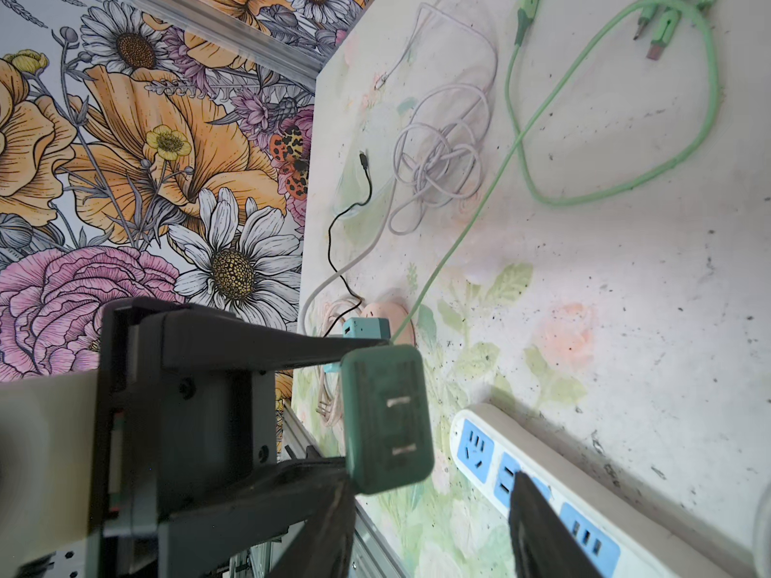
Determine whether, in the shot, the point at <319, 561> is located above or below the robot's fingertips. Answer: below
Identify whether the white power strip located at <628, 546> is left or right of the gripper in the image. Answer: right
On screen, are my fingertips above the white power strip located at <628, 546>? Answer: yes
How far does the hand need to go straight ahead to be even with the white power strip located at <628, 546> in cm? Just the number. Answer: 3.6
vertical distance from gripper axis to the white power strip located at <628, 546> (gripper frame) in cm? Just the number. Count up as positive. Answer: -9.4
